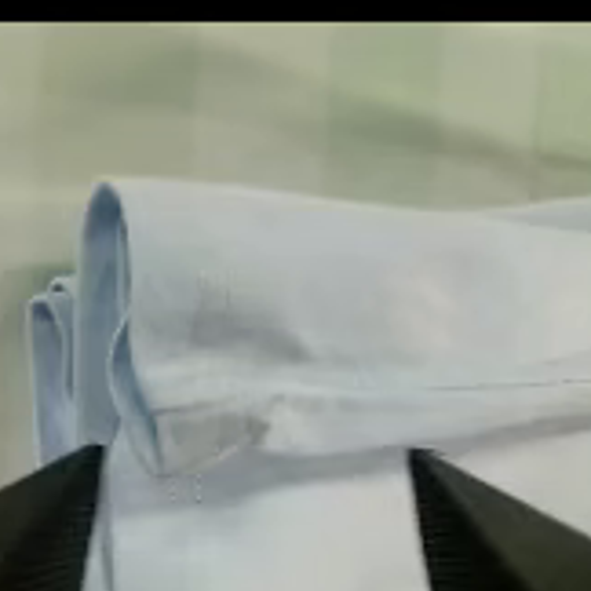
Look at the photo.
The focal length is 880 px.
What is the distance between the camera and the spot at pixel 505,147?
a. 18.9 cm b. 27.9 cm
b
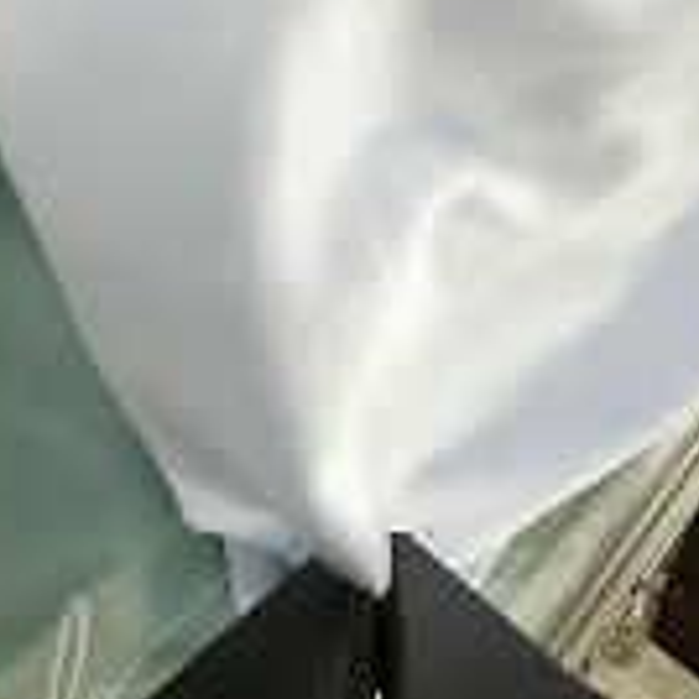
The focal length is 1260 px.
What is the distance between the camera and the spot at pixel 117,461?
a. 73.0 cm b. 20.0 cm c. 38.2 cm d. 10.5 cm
b
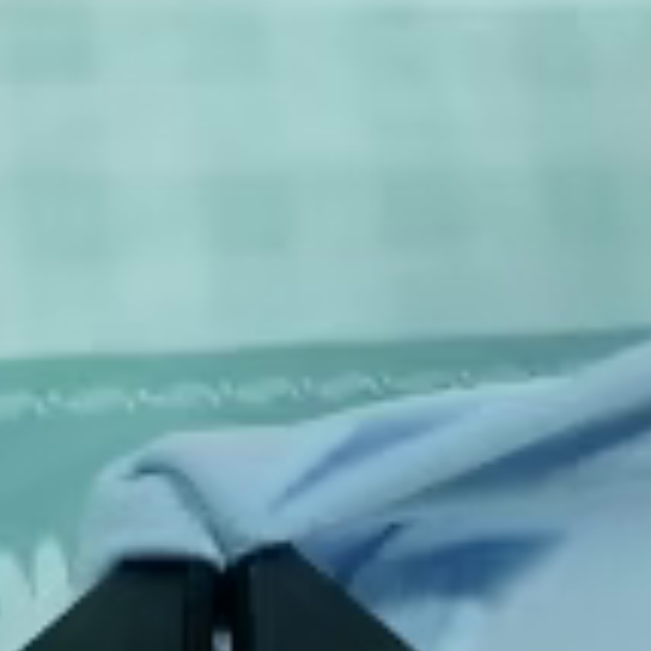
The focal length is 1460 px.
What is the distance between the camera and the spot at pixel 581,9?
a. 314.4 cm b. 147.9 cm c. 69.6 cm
c
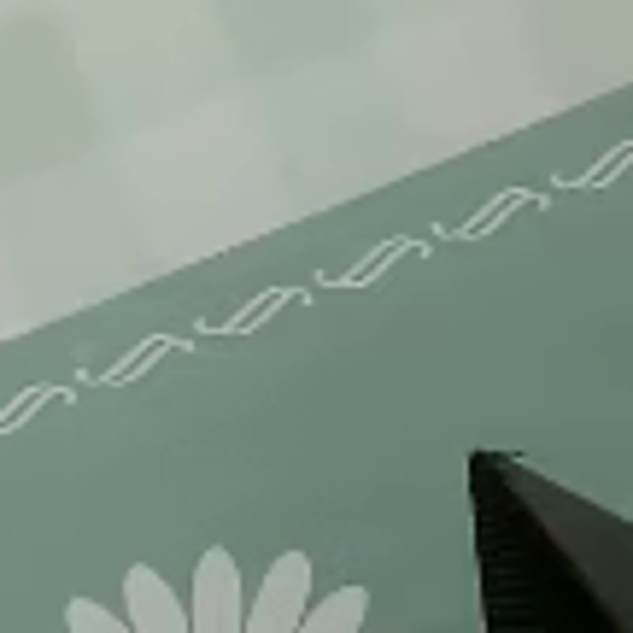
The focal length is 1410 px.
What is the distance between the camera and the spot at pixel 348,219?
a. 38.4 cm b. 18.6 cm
a
